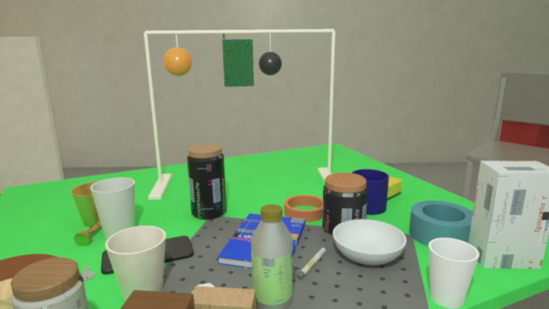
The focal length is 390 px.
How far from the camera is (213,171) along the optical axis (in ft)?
2.60

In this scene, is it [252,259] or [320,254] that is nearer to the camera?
[252,259]

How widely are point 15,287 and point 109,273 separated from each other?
232 mm

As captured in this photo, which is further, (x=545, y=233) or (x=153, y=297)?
(x=545, y=233)

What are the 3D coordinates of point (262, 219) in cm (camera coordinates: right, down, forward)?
(-1.6, 8.7, 51.9)

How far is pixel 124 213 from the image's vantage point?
2.380 feet

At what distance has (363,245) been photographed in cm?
70.6

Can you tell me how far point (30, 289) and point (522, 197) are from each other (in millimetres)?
679

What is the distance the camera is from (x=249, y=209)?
0.87 meters

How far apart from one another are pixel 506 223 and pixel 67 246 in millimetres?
771

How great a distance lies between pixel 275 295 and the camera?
53.0 cm

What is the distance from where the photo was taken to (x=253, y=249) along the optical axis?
1.724ft

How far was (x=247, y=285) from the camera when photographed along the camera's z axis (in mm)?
602

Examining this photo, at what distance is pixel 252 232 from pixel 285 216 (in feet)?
0.40

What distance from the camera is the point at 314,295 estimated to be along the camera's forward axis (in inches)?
22.72

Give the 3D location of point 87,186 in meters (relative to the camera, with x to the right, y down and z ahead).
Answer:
(-0.405, 0.068, 0.832)

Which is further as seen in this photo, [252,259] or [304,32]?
[304,32]
